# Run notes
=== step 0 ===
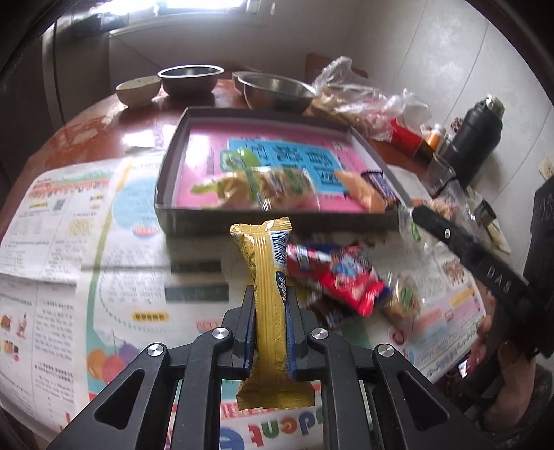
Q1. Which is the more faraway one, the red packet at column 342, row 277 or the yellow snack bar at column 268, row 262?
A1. the red packet

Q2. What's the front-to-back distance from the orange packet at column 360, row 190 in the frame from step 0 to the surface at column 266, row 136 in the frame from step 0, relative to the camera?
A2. about 6.5 cm

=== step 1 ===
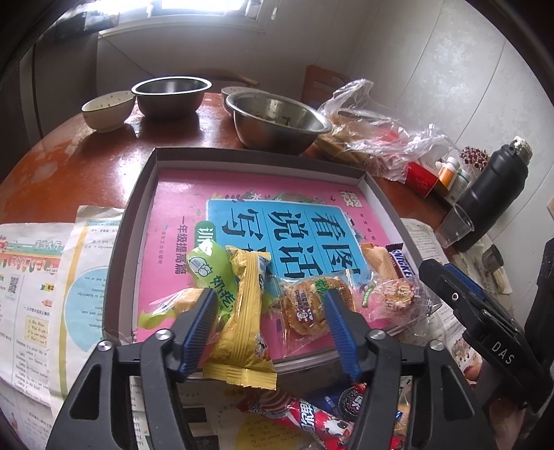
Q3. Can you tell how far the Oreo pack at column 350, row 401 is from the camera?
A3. about 11.5 cm

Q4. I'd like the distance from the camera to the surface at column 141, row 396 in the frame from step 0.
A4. about 4.1 cm

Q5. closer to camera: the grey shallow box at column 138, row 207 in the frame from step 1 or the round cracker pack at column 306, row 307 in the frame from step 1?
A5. the round cracker pack

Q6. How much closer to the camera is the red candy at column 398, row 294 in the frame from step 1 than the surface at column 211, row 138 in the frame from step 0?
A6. 12.7 cm

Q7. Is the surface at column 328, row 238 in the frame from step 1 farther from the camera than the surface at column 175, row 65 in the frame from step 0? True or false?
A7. false

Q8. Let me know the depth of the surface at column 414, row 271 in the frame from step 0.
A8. about 22.5 cm

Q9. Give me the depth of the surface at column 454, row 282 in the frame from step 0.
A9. about 23.4 cm

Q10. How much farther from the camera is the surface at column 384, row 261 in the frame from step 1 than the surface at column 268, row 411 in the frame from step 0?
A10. 7.7 cm

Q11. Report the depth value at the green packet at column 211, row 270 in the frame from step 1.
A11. about 15.4 cm

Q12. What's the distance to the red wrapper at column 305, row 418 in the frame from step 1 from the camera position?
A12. about 9.6 cm

